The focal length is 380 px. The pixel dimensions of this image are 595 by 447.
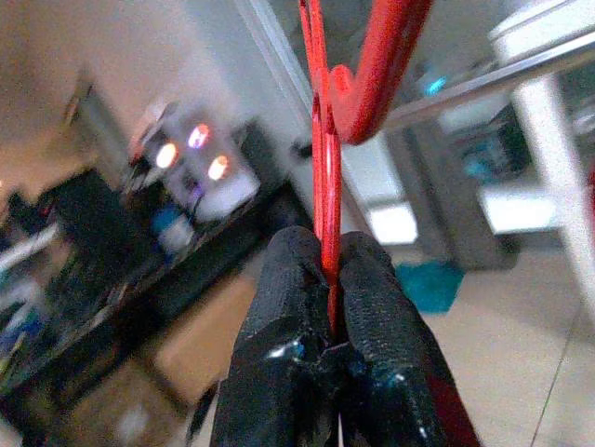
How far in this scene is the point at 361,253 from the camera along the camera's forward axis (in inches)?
3.10

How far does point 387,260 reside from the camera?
0.265 feet

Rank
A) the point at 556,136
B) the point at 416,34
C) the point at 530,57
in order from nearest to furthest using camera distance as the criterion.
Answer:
the point at 416,34 → the point at 530,57 → the point at 556,136

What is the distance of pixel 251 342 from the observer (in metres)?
0.061

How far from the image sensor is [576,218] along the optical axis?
0.823 meters

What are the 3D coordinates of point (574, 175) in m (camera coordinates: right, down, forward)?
(0.599, -0.095, 0.795)

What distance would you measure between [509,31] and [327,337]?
89.8 cm

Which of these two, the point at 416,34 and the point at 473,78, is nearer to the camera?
the point at 416,34

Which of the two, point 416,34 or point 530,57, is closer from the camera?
point 416,34

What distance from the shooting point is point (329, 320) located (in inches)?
2.75

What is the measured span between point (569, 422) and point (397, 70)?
1092mm

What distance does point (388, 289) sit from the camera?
68 mm

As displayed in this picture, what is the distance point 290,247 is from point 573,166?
935 mm

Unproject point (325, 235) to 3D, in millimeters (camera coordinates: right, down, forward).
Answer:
(6, 3, 78)

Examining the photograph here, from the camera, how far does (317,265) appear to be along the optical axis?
0.074 metres

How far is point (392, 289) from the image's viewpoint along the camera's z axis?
0.069 m

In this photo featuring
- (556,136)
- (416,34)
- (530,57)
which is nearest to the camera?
(416,34)

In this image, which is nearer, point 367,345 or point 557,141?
point 367,345

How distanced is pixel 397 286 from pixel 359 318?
0.013 m

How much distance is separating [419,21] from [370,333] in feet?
0.155

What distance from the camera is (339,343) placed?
6.9cm

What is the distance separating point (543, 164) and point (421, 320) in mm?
933

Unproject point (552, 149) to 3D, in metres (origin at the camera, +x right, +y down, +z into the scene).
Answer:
(0.553, -0.152, 0.795)
